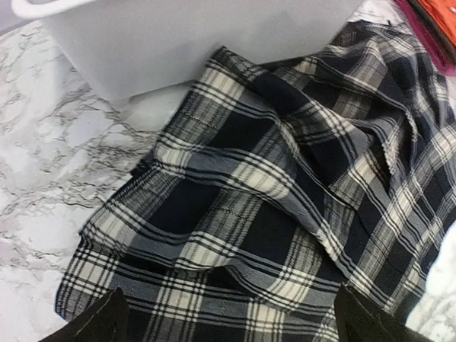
How far ahead, along the approach direction, is the plaid cloth seen at (x=310, y=177) from the gripper fingers (inches)?
Answer: 5.4 inches
gripper has to go left to reach the plaid cloth seen at (x=310, y=177)? Write 1 for yes and 0 for no.
Answer: 0
